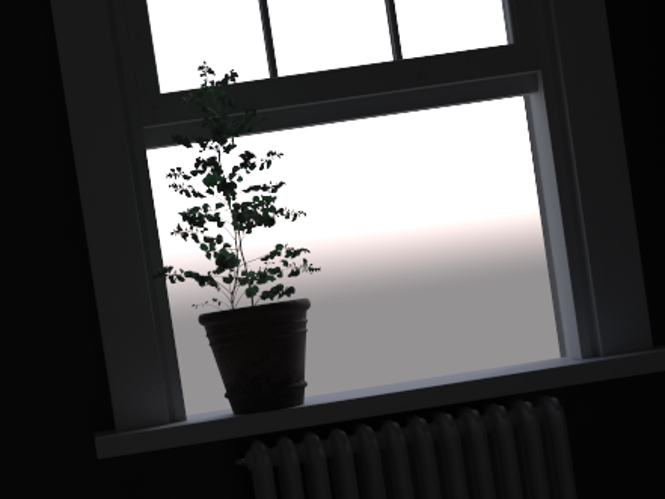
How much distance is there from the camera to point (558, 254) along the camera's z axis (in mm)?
4770

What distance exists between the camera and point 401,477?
426 cm

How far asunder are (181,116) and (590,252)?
4.76ft

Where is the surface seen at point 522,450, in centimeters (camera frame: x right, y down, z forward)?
(62, 66, 445)

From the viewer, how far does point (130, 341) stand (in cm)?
437

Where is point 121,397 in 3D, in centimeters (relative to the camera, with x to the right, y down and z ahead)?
(-69, 49, 435)

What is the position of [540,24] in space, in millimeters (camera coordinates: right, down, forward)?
(690, -749, 4736)

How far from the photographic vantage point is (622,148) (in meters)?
4.73

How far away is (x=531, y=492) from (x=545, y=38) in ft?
5.02

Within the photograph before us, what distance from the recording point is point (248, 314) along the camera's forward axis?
4.24 meters

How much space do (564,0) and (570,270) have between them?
2.97 feet

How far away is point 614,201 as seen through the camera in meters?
4.71

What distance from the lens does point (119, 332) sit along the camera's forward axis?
4.37 metres

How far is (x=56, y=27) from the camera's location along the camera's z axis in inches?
173

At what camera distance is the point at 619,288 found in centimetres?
469
